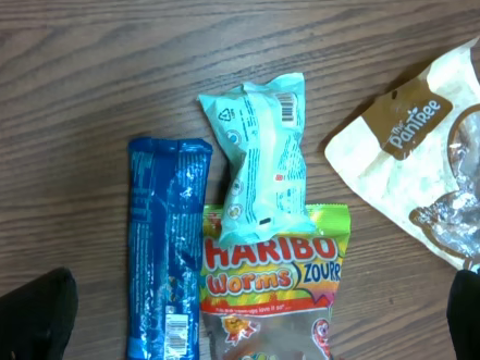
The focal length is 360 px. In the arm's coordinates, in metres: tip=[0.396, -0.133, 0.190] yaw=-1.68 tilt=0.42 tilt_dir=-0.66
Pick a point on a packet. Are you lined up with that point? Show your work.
Packet: pixel (269, 284)
Going straight down, the gripper lands at: (202, 186)
Gap right in the image ≈ 0.046 m
Gap up in the image ≈ -0.072 m
Image right, in the arm's axes = (cos(yaw), sin(yaw)) = (cos(-1.68), sin(-1.68)) = (-0.109, -0.994)
Image up, in the arm's axes = (-sin(yaw), cos(yaw)) = (0.994, -0.109)
Move = gap right × image right + gap up × image up = 0.046 × (-0.109, -0.994) + (-0.072) × (0.994, -0.109) = (-0.077, -0.038) m
Goal = tip + move = (0.396, -0.133) + (-0.077, -0.038) = (0.319, -0.171) m
Distance to move = √((-0.077)² + (-0.038)²) = 0.086 m
Lined up (within 0.02 m)? 0.086 ≥ 0.02, so no
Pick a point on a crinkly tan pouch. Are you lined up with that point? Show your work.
Crinkly tan pouch: pixel (423, 157)
Going straight down, the gripper lands at: (202, 186)
Gap right in the image ≈ 0.190 m
Gap up in the image ≈ 0.020 m
Image right, in the arm's axes = (cos(yaw), sin(yaw)) = (cos(-1.68), sin(-1.68)) = (-0.109, -0.994)
Image up, in the arm's axes = (-sin(yaw), cos(yaw)) = (0.994, -0.109)
Move = gap right × image right + gap up × image up = 0.190 × (-0.109, -0.994) + 0.020 × (0.994, -0.109) = (-0.001, -0.191) m
Goal = tip + move = (0.396, -0.133) + (-0.001, -0.191) = (0.395, -0.324) m
Distance to move = √((-0.001)² + (-0.191)²) = 0.191 m
Lined up (within 0.02 m)? 0.191 ≥ 0.02, so no
